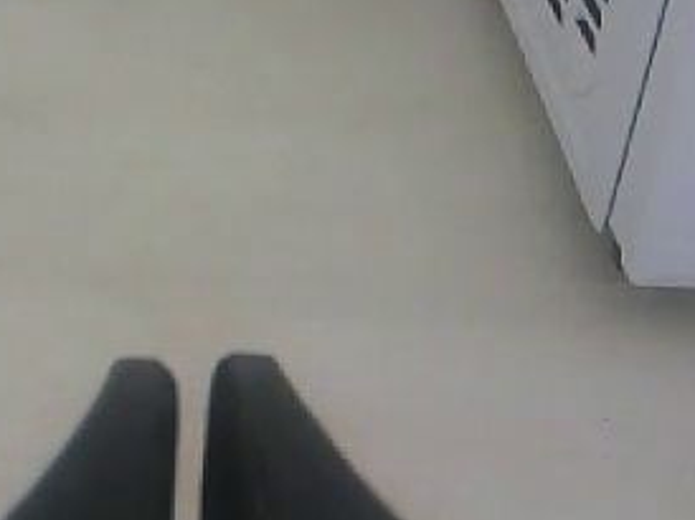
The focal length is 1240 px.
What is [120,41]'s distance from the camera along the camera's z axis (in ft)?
1.761

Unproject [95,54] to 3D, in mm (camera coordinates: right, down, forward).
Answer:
(-109, -89, 527)

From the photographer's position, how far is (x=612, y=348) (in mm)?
395

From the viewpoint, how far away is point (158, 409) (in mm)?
102

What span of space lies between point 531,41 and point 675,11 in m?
0.148

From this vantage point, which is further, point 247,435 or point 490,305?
point 490,305

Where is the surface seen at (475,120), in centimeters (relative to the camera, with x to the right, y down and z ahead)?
(5.0, -5.5, 49.9)

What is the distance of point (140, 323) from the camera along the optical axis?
1.279 feet

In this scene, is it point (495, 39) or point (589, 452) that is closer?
point (589, 452)

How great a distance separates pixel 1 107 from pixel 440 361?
215 mm

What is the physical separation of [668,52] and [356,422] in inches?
5.52

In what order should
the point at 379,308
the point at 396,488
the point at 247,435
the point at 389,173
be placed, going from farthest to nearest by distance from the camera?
the point at 389,173 > the point at 379,308 > the point at 396,488 > the point at 247,435

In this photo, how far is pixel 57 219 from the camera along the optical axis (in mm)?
431

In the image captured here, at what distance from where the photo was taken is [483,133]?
0.492 m

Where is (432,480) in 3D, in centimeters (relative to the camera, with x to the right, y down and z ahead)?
(2.2, 5.9, 34.9)

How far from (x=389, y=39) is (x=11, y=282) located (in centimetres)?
22.3

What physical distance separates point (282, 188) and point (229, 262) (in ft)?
0.154

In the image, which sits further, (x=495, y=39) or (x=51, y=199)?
(x=495, y=39)

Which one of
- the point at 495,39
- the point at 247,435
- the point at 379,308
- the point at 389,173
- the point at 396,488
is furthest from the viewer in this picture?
the point at 495,39

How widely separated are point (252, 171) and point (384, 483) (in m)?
0.154

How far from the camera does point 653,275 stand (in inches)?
15.62

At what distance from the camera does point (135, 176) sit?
455 millimetres

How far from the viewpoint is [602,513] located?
0.344 metres
